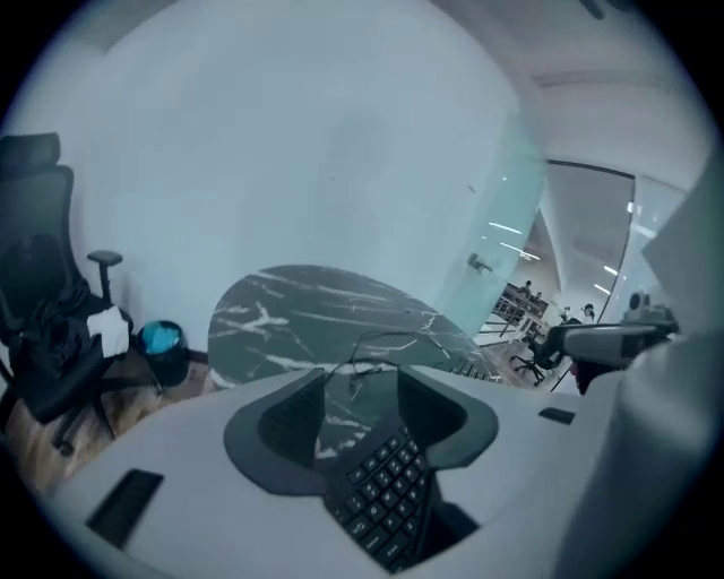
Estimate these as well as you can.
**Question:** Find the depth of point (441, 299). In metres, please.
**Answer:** It's roughly 1.15 m from the lens.

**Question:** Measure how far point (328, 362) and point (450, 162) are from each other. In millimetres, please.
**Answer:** I get 1094 mm.

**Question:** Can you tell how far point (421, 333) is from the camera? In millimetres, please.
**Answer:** I'd estimate 503 mm.

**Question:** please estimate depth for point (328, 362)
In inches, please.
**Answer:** 11 in or so.

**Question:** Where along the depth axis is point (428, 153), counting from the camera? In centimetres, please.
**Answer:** Somewhere near 69 cm.

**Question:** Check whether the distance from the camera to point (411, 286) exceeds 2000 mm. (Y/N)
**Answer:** N.

